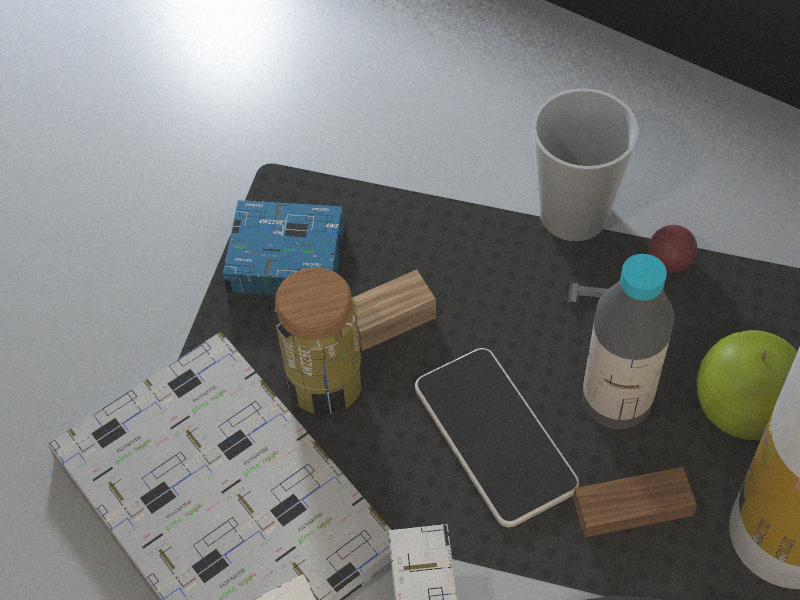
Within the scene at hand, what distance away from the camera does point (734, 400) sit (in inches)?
39.47

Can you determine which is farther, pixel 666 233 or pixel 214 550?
pixel 666 233

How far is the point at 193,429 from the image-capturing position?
104.6cm

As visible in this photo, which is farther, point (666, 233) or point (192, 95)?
point (192, 95)

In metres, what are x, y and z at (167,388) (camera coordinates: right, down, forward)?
(-0.182, 0.069, 1.067)

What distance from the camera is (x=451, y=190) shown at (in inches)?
47.11

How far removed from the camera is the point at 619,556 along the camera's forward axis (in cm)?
100.4

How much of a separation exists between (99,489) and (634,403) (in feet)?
1.333

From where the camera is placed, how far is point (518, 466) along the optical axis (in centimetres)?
103.8

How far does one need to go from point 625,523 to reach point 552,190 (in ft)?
0.905

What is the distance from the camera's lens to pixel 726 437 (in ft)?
3.464

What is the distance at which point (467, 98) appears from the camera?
1255 mm

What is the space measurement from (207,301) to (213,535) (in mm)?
223

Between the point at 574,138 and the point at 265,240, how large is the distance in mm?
272

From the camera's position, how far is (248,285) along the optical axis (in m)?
1.130

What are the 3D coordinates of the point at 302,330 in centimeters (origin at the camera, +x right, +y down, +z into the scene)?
(-6.9, 2.2, 97.2)

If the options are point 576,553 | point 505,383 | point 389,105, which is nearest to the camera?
point 576,553
